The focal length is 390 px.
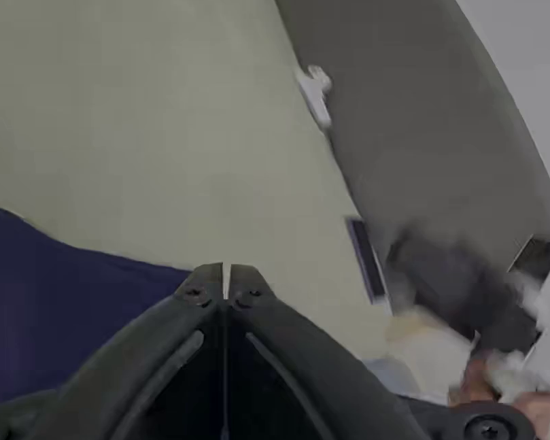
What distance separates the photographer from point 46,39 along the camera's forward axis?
0.260m

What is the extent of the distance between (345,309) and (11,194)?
476 millimetres

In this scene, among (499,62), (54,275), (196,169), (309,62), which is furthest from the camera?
(309,62)

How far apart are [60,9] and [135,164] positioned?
0.165 meters

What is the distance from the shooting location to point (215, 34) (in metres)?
0.519

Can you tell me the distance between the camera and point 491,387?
0.295 meters

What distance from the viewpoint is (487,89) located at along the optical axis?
2.205ft

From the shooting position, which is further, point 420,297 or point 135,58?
point 135,58

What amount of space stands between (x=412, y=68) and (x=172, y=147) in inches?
23.55

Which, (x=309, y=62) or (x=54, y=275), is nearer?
(x=54, y=275)

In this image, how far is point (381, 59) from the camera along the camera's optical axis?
77.8 centimetres

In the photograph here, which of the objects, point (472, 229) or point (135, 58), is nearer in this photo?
point (135, 58)

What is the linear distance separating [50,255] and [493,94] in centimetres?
77.3

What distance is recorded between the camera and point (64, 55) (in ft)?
0.898

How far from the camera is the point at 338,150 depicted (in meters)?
0.850

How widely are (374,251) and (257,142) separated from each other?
16.15 inches

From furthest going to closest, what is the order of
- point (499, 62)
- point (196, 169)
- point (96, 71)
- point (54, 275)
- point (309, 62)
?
point (309, 62), point (499, 62), point (196, 169), point (96, 71), point (54, 275)

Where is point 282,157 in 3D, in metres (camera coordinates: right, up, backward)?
(0.011, 0.091, -0.563)

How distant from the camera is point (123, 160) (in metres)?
0.305

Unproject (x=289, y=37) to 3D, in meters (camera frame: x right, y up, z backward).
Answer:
(0.045, 0.453, -0.896)

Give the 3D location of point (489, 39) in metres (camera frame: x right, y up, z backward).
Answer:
(0.462, 0.341, -0.674)

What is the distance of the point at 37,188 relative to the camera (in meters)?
0.229

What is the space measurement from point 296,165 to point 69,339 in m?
0.444
